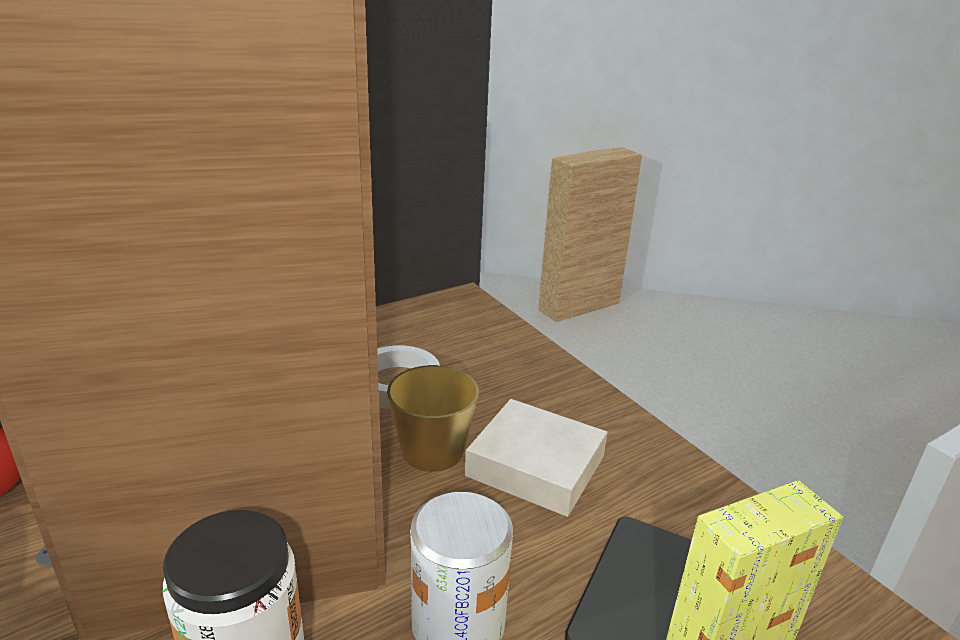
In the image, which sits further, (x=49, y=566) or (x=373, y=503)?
(x=49, y=566)

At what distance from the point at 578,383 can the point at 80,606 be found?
1.829 feet

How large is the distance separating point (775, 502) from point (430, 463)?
13.84 inches

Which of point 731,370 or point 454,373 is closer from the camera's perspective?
point 454,373

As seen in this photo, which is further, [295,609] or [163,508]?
[163,508]

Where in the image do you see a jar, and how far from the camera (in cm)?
(232, 580), 41.9 cm

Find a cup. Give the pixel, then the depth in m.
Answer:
(432, 398), 0.762 m

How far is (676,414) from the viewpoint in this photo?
2387mm

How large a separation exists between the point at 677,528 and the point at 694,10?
2453 mm

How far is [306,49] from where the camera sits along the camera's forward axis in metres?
0.380

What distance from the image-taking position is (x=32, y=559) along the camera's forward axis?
0.607 meters

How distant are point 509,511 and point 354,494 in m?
0.194

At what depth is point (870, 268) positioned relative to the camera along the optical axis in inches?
117.66

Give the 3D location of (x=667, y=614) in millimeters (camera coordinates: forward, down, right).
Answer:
(575, 237, 151)

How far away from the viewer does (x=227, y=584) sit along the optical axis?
1.367 ft

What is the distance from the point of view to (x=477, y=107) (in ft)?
3.187

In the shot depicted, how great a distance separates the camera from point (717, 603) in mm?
446

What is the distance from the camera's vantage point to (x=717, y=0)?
260.6 cm

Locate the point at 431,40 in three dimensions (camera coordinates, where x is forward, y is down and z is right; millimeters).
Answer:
(892, -349, -61)
